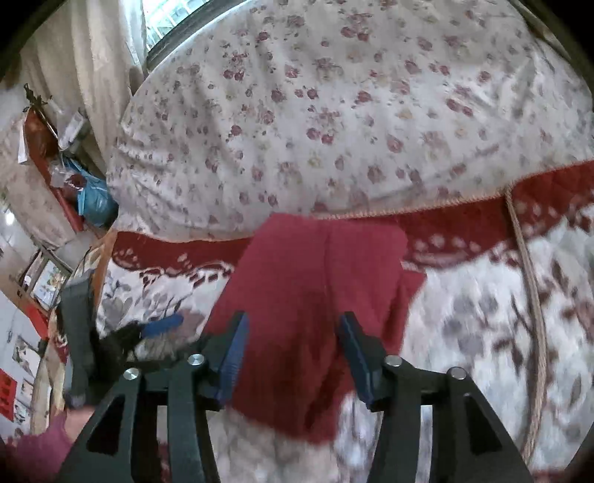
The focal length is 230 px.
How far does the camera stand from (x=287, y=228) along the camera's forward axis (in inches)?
12.01

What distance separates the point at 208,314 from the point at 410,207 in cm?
37.2

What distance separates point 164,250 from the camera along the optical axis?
59.8 centimetres

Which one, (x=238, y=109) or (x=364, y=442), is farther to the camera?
(x=238, y=109)

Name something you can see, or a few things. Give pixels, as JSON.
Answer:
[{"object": "blue bag", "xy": [92, 201]}]

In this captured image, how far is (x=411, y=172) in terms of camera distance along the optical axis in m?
0.313

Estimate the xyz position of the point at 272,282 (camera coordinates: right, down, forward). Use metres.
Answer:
(-0.022, 0.028, 0.248)

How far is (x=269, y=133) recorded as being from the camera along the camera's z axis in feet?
1.273

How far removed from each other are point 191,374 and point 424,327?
0.719 ft

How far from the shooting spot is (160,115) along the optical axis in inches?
18.06

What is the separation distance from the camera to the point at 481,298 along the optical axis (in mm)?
186

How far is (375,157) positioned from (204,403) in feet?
1.237

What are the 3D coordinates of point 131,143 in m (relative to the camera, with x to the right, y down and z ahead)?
(-0.530, -0.369, 0.545)

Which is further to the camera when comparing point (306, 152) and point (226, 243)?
point (226, 243)

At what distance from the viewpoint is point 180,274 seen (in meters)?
0.470

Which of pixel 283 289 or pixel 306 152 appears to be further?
pixel 306 152

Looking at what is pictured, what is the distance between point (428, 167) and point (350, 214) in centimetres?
16.1

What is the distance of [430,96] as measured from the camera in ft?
0.861
